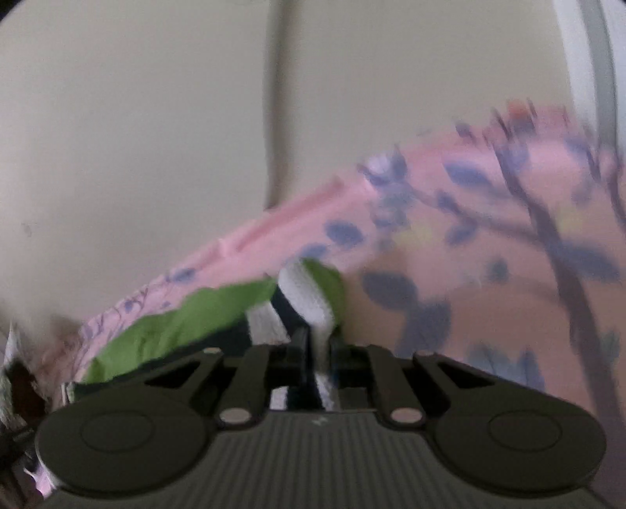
Guess how far the spot at 445,246 is from the lens. I need it in centimetres. No need to be exact. Don't use digits. Eighteen centimetres
Okay, how far behind the spot at 514,334 does the spot at 72,259 sit in centimetres? No need to be exact. Don't use digits. Twenty centimetres
For this image, is the camera closer to the spot at 412,319 or not, when compared with the spot at 508,62? Yes
Which is further into the scene, the spot at 463,86 or the spot at 93,224? The spot at 93,224
What distance separates the spot at 463,86 from the spot at 514,334 in centimetres? No need to be exact. Don't use digits. Twenty-three centimetres
